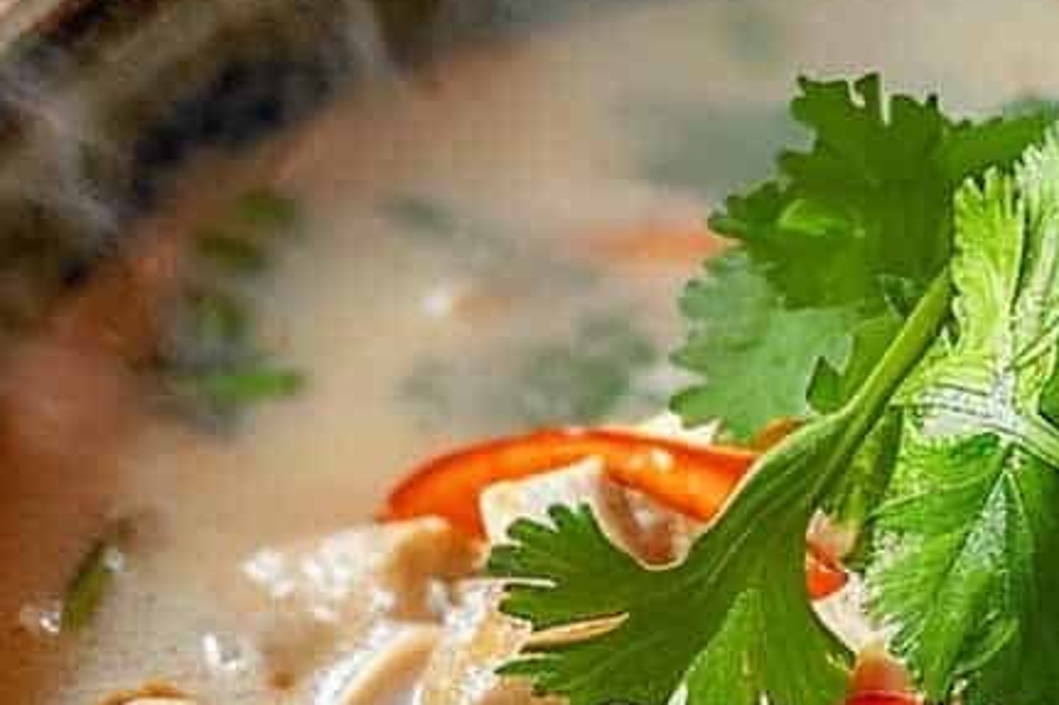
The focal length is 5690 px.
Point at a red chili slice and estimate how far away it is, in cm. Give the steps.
Location: (617, 460)
Edges: (404, 477), (841, 566)
Size in pixels = √((841 − 404)² + (566 − 477)²) = 446 px
Actual size ≈ 3.2 cm
Depth = focal length × actual size / size in pixels = 5690 × 3.2 / 446 = 40.8 cm
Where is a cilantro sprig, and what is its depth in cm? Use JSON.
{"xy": [1047, 477], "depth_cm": 36.5}
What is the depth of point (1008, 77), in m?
0.461
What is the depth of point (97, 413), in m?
0.418
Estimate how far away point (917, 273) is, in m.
0.393
